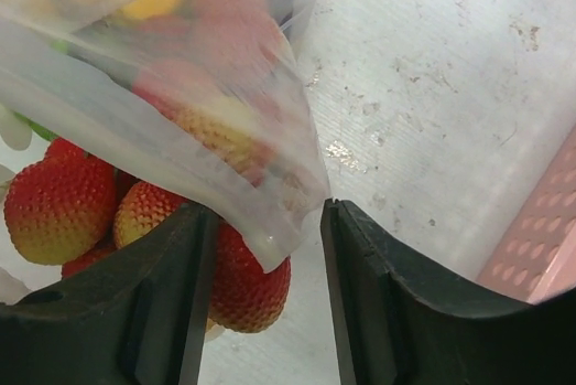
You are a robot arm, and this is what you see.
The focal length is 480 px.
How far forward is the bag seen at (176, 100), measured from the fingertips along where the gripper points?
1.1in

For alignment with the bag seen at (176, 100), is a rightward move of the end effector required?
no

